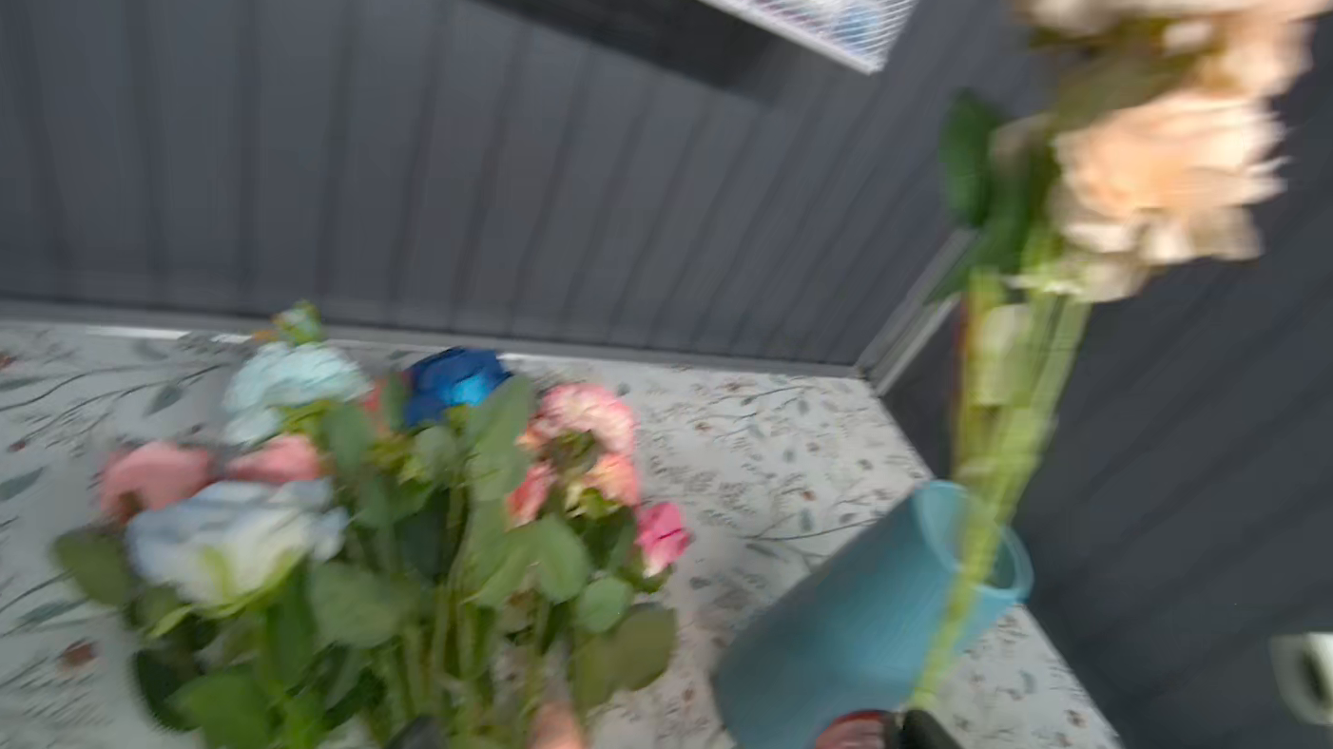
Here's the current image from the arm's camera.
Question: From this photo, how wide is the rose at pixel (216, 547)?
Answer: My estimate is 0.053 metres.

